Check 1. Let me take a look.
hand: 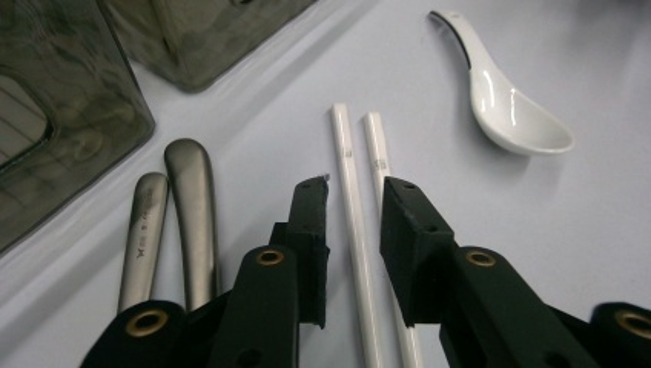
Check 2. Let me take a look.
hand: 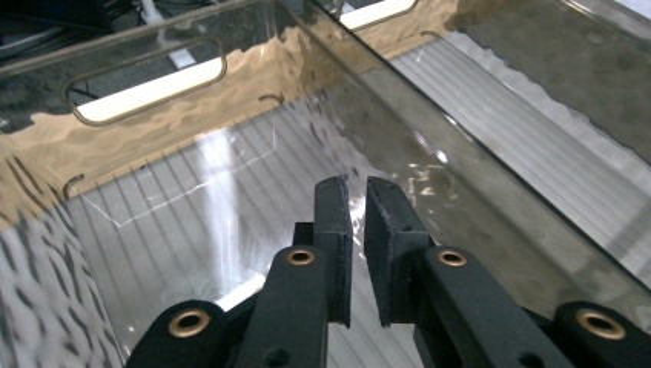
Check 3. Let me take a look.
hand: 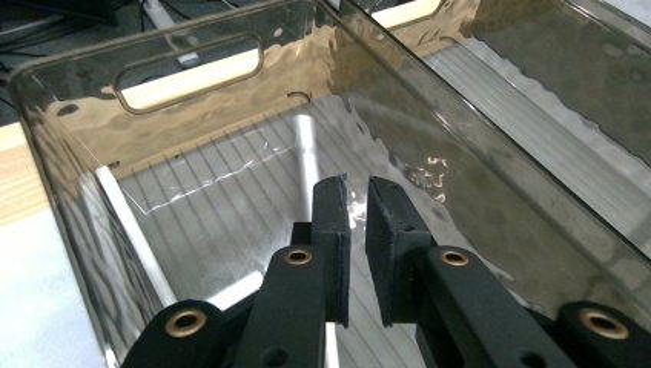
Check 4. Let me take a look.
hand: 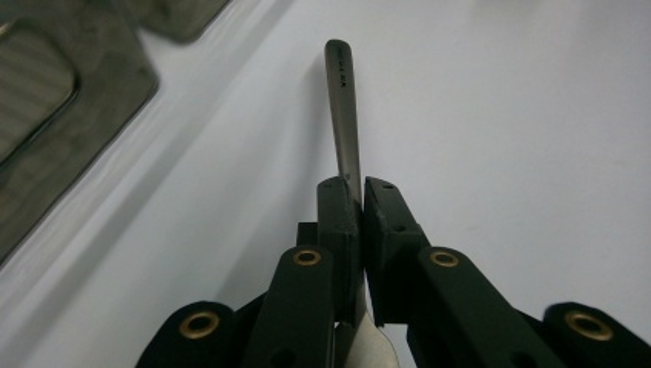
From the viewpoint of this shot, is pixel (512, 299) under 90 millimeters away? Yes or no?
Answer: No.
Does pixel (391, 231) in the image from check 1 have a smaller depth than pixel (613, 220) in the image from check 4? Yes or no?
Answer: Yes.
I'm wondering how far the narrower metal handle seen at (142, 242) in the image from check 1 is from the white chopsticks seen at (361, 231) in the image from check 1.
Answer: Approximately 87 millimeters.
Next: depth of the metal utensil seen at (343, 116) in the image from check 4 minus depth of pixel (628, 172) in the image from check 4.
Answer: Approximately -37 millimeters.
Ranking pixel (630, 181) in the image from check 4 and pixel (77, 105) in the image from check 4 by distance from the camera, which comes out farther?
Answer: Pixel (630, 181) in the image from check 4.
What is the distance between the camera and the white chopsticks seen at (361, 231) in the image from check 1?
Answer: Approximately 142 millimeters.
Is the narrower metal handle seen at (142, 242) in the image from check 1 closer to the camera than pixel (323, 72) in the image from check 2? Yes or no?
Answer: Yes.
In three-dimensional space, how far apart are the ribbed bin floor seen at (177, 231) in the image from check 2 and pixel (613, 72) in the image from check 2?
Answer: Approximately 302 millimeters.
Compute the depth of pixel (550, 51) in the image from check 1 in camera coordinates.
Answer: Approximately 225 millimeters.
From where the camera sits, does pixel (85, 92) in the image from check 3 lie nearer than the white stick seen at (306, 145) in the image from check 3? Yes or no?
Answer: Yes.
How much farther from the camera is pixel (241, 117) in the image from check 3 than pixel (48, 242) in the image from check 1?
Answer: 109 millimeters.
